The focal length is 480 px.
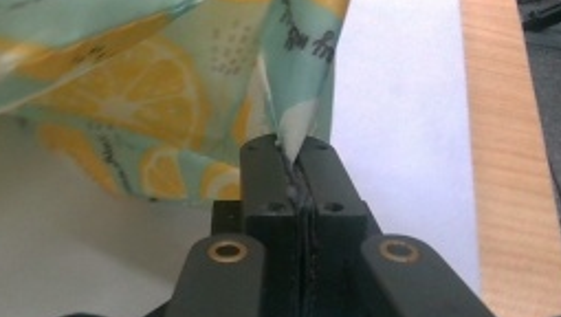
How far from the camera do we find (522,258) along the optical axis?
0.593 feet

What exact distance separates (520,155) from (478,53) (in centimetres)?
6.5

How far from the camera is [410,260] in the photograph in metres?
0.071

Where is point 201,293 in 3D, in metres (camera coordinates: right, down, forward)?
(-0.010, 0.018, 0.062)

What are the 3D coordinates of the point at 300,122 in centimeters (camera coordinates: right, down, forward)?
(0.4, -0.8, 11.0)

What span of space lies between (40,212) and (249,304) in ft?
0.433

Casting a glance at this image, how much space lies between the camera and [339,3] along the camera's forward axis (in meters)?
0.122

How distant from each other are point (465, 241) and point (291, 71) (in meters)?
0.100

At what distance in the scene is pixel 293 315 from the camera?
84 millimetres

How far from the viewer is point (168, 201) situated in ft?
0.553

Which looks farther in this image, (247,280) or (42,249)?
(42,249)

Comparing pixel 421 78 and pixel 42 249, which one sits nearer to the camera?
pixel 42 249

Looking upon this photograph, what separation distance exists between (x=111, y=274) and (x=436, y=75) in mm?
160

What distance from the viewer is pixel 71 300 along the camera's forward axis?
14.7 centimetres

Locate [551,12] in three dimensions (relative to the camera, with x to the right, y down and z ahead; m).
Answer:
(0.665, -0.362, 1.221)

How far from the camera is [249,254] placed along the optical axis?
71mm

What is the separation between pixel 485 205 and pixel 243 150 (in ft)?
0.404

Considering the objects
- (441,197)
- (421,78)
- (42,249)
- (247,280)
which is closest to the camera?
(247,280)

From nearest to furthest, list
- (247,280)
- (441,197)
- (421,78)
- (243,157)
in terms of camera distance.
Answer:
(247,280) < (243,157) < (441,197) < (421,78)

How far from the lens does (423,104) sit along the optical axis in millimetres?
210

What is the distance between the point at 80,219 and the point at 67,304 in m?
0.031

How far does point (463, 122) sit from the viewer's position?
20.5cm

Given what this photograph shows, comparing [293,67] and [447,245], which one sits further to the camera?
[447,245]
